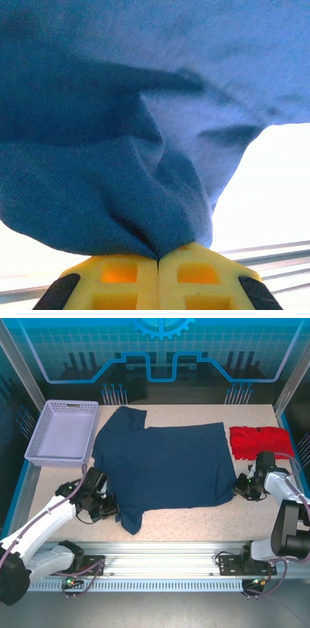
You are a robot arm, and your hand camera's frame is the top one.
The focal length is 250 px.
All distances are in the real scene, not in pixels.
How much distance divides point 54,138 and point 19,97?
26mm

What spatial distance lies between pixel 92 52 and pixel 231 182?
14.3 cm

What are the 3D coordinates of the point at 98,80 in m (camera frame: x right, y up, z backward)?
(-0.030, 0.040, -0.134)

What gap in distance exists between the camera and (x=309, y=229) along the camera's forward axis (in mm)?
285

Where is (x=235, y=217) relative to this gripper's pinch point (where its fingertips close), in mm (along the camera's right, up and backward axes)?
(71, -22, -132)

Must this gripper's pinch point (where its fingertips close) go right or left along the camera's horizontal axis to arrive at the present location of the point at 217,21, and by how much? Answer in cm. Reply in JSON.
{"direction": "right", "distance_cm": 3.6}

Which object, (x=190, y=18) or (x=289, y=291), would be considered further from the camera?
(x=289, y=291)

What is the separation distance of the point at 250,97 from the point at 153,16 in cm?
8.6

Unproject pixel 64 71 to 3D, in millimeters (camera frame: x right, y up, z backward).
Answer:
(-45, 42, -126)

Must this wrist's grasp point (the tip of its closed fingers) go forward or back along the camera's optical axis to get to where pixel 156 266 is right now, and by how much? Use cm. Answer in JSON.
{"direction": "back", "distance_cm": 2.6}

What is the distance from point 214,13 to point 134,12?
0.048 m

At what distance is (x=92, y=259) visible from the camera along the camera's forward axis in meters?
0.070

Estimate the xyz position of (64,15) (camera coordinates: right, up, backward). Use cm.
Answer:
(-4.2, 6.5, -11.5)

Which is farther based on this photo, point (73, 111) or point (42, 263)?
point (42, 263)

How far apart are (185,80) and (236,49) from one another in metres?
0.040

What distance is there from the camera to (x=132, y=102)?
0.470ft

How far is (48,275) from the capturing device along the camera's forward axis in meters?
0.171

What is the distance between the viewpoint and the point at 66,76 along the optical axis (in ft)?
0.419

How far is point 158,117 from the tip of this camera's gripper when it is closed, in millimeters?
82

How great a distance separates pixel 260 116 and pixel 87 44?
0.129 meters

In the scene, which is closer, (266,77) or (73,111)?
(73,111)

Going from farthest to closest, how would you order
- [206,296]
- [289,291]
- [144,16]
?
[289,291] → [144,16] → [206,296]

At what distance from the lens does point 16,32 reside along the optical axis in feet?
0.368

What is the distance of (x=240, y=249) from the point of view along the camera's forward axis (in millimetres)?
244

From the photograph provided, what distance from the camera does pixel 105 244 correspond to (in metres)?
0.081

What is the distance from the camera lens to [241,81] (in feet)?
0.551

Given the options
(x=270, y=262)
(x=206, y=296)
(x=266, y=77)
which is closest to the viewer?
(x=206, y=296)
